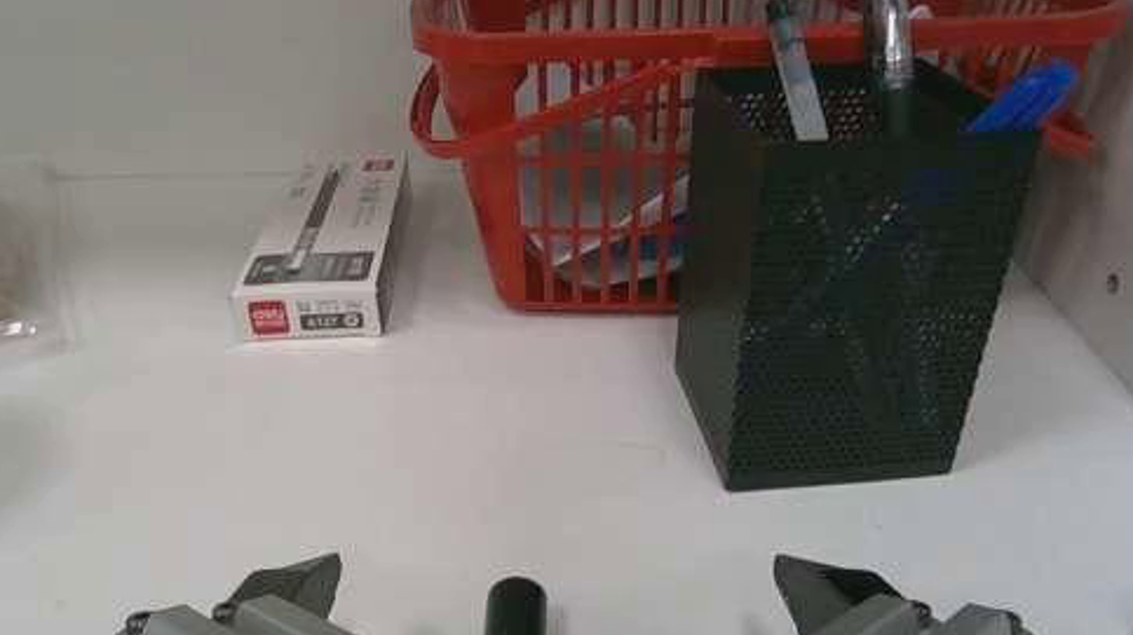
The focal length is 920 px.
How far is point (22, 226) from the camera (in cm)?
44.8
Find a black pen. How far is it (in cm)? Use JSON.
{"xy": [519, 610], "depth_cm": 22.7}
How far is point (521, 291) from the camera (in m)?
0.367
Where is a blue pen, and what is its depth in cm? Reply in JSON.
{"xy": [1019, 101], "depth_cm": 22.2}
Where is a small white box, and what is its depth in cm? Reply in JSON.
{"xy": [320, 247], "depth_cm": 38.6}
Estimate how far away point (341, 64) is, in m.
0.487
